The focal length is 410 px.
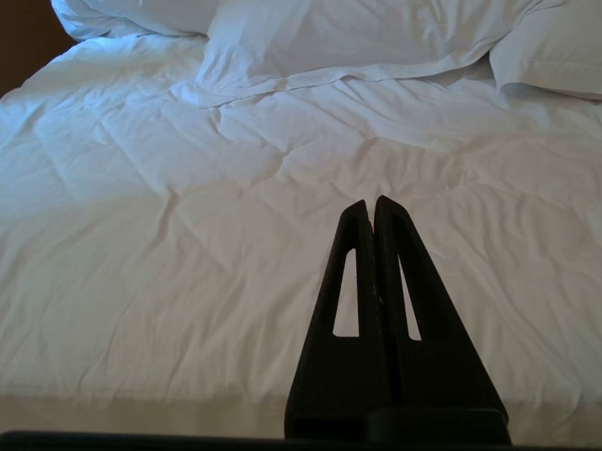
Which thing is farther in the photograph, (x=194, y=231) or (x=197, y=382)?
(x=194, y=231)

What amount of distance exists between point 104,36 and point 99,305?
3.218ft

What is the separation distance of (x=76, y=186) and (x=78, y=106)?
0.297 m

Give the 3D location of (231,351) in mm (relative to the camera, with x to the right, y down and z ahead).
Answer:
(-74, 135, 442)

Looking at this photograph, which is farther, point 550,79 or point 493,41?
point 493,41

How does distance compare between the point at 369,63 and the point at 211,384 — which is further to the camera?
the point at 369,63

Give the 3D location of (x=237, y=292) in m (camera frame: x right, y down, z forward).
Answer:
(-0.073, 0.079, 0.487)

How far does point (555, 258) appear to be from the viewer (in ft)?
1.567

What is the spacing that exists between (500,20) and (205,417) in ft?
2.868

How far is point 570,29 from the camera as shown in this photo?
0.696 m

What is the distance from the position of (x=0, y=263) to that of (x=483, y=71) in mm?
921

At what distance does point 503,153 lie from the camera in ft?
2.124

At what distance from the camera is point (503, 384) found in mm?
393

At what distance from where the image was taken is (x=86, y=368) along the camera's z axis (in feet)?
1.506

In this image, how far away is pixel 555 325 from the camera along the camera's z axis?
0.415 meters

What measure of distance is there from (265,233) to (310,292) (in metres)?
0.118

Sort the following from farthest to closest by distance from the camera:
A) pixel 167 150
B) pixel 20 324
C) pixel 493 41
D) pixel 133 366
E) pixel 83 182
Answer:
pixel 493 41
pixel 167 150
pixel 83 182
pixel 20 324
pixel 133 366

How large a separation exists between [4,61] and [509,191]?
6.101 ft

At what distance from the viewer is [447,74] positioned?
86.0 cm

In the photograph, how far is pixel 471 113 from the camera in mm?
748

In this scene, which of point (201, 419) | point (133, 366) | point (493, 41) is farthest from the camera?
point (493, 41)

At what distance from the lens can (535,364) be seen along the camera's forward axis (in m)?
0.396

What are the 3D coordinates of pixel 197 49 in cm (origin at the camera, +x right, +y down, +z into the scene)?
(-26.2, -45.5, 107.3)
